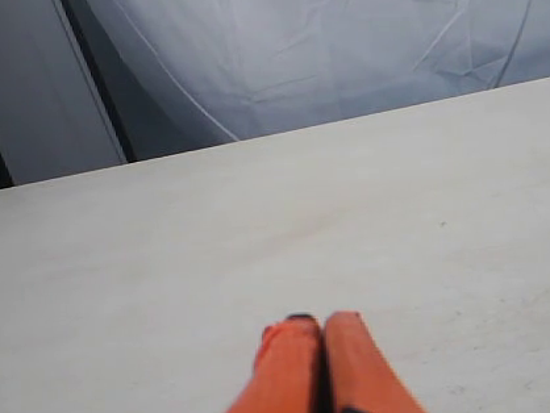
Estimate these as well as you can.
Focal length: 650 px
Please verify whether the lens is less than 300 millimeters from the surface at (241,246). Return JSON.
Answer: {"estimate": false}
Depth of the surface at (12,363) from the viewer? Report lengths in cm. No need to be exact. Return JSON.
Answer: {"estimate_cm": 48}
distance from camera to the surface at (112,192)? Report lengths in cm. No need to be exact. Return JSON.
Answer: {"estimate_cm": 69}
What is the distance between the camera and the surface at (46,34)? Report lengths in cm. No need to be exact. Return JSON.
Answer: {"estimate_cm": 84}
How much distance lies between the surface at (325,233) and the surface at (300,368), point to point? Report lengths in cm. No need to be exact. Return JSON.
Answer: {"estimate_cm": 43}
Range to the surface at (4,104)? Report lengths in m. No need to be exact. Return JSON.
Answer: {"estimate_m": 0.92}
